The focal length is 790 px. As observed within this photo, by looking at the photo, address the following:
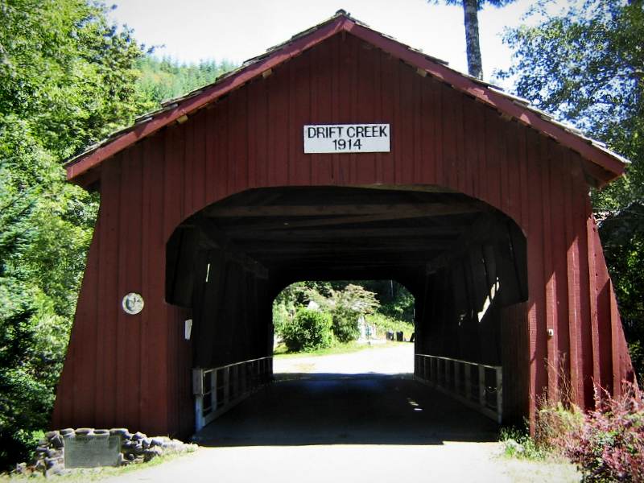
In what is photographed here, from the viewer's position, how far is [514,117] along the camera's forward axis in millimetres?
9531

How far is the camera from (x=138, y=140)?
31.3 ft

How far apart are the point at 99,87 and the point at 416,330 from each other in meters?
11.5

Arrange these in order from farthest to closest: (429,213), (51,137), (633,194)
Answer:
1. (51,137)
2. (633,194)
3. (429,213)

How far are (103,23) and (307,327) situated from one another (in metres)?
16.3

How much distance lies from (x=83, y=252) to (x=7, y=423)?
28.6 feet

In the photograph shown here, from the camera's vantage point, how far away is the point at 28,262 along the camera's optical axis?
49.0ft

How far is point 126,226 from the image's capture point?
9891 millimetres

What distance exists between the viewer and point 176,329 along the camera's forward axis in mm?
10125

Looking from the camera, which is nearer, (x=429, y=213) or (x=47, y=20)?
(x=429, y=213)

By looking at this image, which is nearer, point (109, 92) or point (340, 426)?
point (340, 426)

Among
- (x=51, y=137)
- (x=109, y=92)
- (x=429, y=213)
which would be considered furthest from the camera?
(x=109, y=92)

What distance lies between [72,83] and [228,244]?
7759mm

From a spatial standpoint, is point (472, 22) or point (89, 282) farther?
point (472, 22)

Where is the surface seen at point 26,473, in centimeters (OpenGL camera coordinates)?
(-330, -260, -890)

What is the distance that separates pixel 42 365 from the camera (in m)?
13.0

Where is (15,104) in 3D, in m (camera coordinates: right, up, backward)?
(-6.76, 3.03, -17.53)

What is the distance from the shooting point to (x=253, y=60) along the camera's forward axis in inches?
373

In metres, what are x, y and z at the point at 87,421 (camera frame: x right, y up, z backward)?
(-2.81, -2.15, -9.52)

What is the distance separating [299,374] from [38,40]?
41.6 ft

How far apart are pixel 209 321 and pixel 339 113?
4.50 m

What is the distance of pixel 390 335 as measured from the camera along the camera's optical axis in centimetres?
5047

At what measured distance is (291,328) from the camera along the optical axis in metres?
37.7
